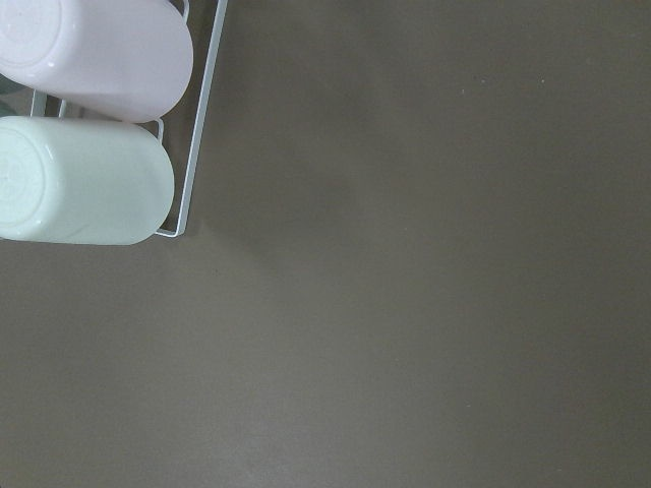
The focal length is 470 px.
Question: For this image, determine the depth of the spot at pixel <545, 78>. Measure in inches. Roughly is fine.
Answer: 13

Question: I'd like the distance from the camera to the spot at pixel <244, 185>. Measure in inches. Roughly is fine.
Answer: 15

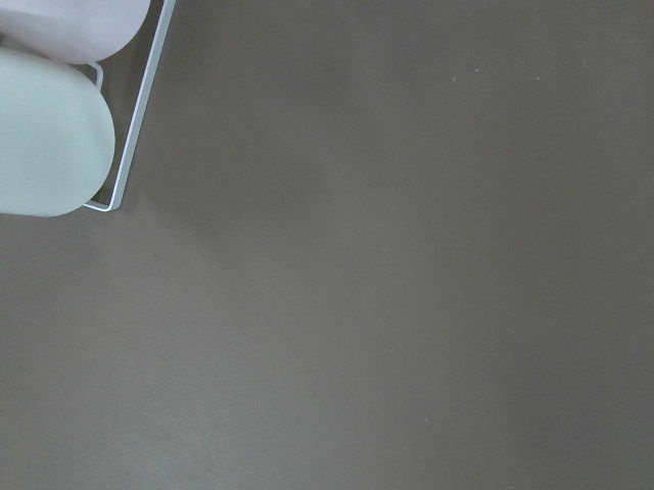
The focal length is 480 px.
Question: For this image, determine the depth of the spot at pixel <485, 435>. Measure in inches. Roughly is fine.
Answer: 14

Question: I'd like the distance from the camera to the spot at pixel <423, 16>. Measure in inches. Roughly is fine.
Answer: 12

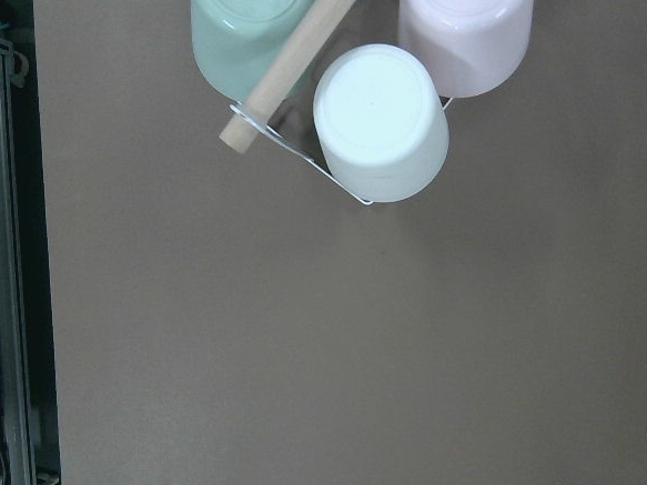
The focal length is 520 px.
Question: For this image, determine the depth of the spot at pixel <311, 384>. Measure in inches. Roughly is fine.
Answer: 17

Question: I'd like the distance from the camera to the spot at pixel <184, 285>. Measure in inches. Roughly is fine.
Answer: 17

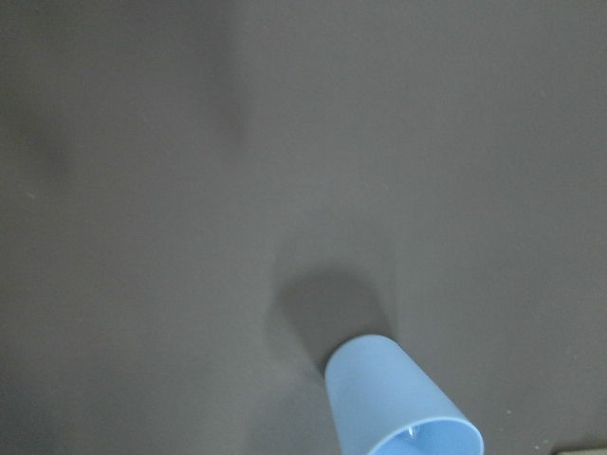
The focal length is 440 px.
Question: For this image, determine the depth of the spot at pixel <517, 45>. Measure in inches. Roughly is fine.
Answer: 9

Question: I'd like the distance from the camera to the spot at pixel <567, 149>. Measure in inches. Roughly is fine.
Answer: 11

